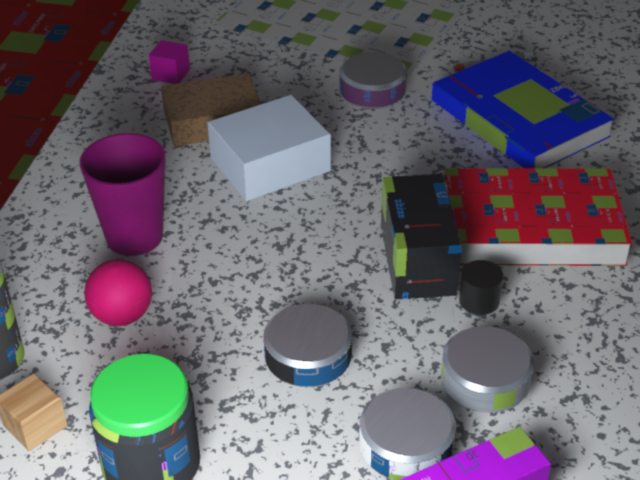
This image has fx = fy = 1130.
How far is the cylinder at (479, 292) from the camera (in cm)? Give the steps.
Actual size ≈ 5.5 cm
Edge pixels: (478, 314), (483, 260)
Size in the image = √((483 - 478)² + (314 - 260)²) = 54 px
Depth = focal length · actual size / size in the image = 1130 · 5.5 / 54 = 115.1 cm
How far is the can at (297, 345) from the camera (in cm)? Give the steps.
Actual size ≈ 8.2 cm
Edge pixels: (264, 345), (351, 345)
Size in the image = 351 - 264 = 87 px
Depth = focal length · actual size / size in the image = 1130 · 8.2 / 87 = 106.5 cm
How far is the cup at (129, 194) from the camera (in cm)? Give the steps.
Actual size ≈ 7.5 cm
Edge pixels: (90, 194), (163, 194)
Size in the image = 163 - 90 = 73 px
Depth = focal length · actual size / size in the image = 1130 · 7.5 / 73 = 116.1 cm
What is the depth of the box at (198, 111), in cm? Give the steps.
Actual size ≈ 11.5 cm
Edge pixels: (165, 116), (260, 102)
Size in the image = √((260 - 165)² + (116 - 102)²) = 96 px
Depth = focal length · actual size / size in the image = 1130 · 11.5 / 96 = 135.4 cm
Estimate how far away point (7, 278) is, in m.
1.194
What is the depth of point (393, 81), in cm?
140.4
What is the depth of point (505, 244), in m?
1.186
